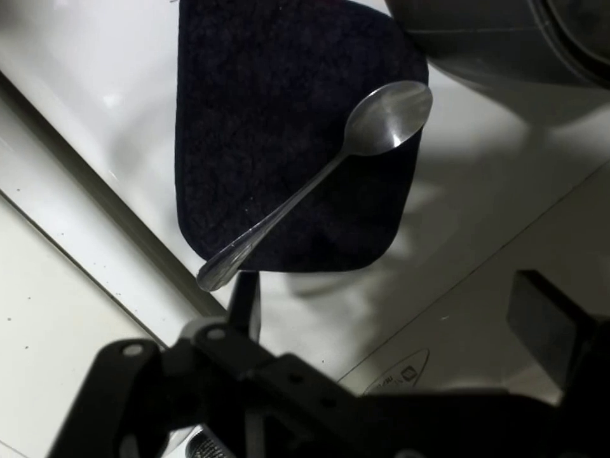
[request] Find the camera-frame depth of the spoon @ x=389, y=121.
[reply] ~11.0 inches
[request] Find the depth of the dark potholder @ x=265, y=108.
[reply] ~10.2 inches
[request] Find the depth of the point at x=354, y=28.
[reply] ~10.4 inches
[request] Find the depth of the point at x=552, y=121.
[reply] ~14.2 inches
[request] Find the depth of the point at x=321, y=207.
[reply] ~11.6 inches
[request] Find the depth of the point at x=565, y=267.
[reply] ~14.5 inches
